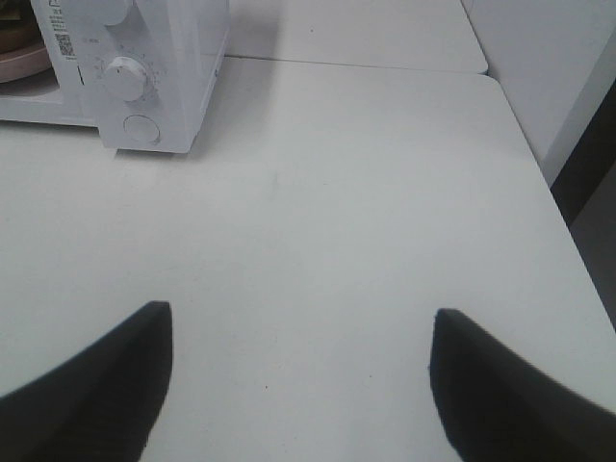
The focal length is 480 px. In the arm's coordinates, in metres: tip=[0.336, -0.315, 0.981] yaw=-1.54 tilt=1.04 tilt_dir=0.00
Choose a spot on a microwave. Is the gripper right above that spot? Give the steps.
Microwave: at (125, 67)
Spot straight below the gripper: below the picture
Gap right in the picture ~ -0.149 m
Gap up in the picture ~ 0.327 m
Picture right, in the arm's axes = (cos(yaw), sin(yaw)) = (cos(-1.54), sin(-1.54)) = (0.031, -1.000)
Picture up, in the arm's axes = (-sin(yaw), cos(yaw)) = (1.000, 0.031)
Move = gap right * picture right + gap up * picture up = -0.149 * (0.031, -1.000) + 0.327 * (1.000, 0.031) = (0.322, 0.159) m
New position = tip + move = (0.336, -0.315) + (0.322, 0.159) = (0.658, -0.156) m
Distance to move = sqrt(0.322**2 + 0.159**2) = 0.359 m
Lined up (within 0.02 m)? 0.359 >= 0.02, so no
